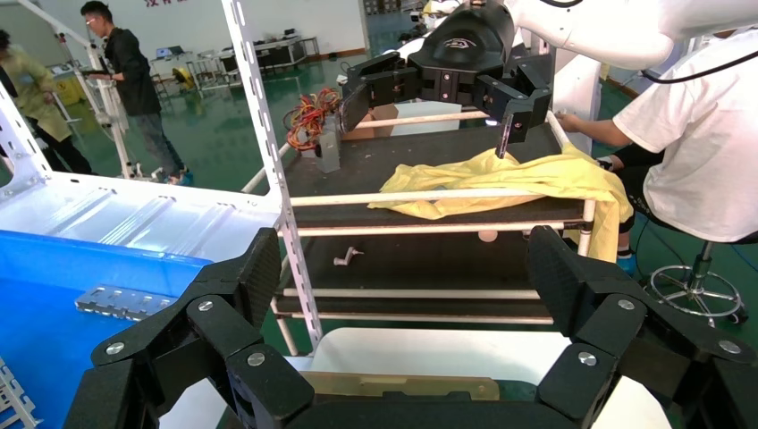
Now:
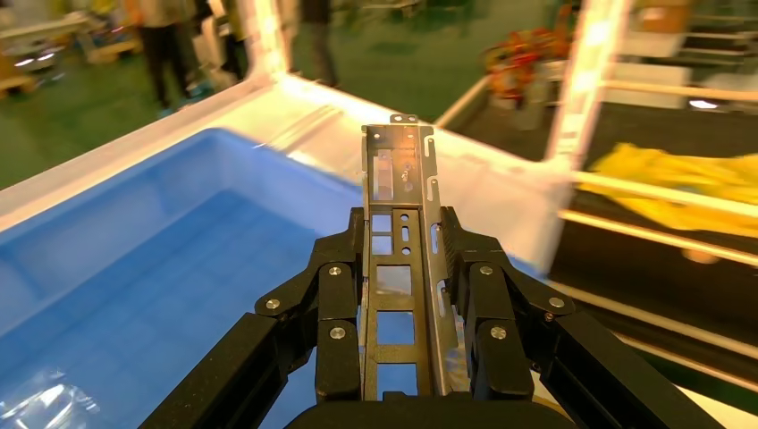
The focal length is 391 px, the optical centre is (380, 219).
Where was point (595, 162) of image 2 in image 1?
[384, 184]
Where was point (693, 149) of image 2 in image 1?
[448, 158]
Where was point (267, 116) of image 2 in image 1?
[34, 210]
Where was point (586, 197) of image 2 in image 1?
[377, 212]
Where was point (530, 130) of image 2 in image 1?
[334, 171]
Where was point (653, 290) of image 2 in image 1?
[459, 272]
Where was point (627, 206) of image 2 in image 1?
[402, 212]
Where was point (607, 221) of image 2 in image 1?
[391, 227]
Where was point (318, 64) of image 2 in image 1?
[155, 153]
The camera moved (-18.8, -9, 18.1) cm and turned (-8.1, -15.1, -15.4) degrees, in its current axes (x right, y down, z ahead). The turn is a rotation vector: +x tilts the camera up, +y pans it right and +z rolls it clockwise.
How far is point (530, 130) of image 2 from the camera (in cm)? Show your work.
Same point in image 1: (334, 171)
Lens distortion: small
With the camera's turn undone = (334, 171) rotated by (8.1, 15.1, 15.4) degrees = (459, 116)
Shift in x = 459 - 530 = -71 px
Pixels from centre = 459 - 380 = 79 px
Depth = (focal length · move right - pixels from centre · move ahead) / shift = (391 · (-18.8) - 79 · 18.1) / (-71) = (-7350.8 - 1429.9) / (-71) = -8780.7 / (-71) = 123.7 cm
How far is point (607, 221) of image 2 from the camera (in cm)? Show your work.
Same point in image 1: (391, 227)
Lens distortion: small
With the camera's turn undone = (391, 227) rotated by (8.1, 15.1, 15.4) degrees = (502, 188)
Shift in x = 502 - 607 = -105 px
Pixels from centre = 502 - 380 = 122 px
Depth = (focal length · move right - pixels from centre · move ahead) / shift = (391 · (-18.8) - 122 · 18.1) / (-105) = (-7350.8 - 2208.2) / (-105) = -9559 / (-105) = 91.0 cm
